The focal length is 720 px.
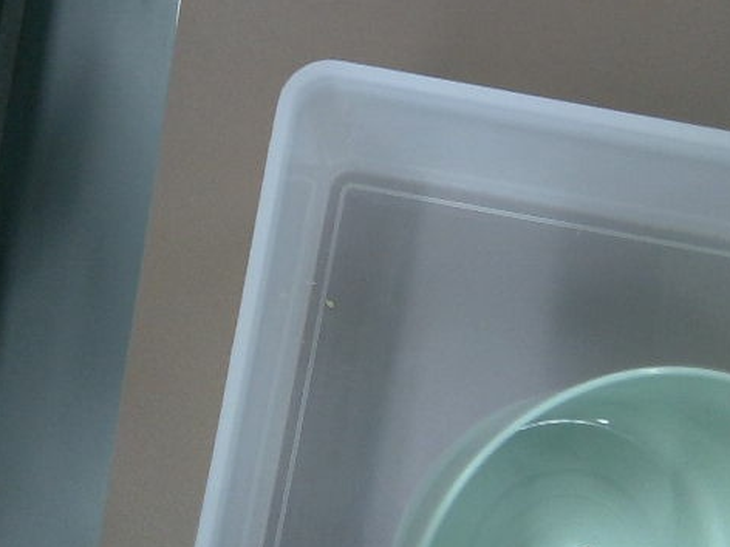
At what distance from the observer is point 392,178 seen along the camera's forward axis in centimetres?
29.8

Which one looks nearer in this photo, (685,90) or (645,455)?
(645,455)

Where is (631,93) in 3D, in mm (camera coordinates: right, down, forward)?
(110, -75, 300)

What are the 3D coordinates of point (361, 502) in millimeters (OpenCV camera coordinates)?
(-2, 93, 293)

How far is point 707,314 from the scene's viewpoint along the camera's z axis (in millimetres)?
295

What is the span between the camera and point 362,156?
11.38 inches

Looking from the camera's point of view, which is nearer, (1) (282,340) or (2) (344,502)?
(1) (282,340)

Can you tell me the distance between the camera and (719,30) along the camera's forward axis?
301 millimetres

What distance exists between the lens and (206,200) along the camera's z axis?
0.299m

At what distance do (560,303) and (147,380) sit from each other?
172 millimetres

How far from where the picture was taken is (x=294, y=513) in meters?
0.293

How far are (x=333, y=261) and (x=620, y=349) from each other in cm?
12.2

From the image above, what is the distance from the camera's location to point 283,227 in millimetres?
216

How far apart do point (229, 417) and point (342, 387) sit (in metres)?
0.107

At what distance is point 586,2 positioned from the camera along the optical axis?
301 millimetres

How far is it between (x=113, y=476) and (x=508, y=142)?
20.5 centimetres

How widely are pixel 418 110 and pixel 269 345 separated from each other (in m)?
0.086

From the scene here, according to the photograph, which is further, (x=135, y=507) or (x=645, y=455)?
(x=135, y=507)

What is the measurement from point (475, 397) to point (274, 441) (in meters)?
0.083

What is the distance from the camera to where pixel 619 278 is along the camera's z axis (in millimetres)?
296

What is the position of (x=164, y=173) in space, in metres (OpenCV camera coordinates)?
(-0.084, -0.042, 0.300)
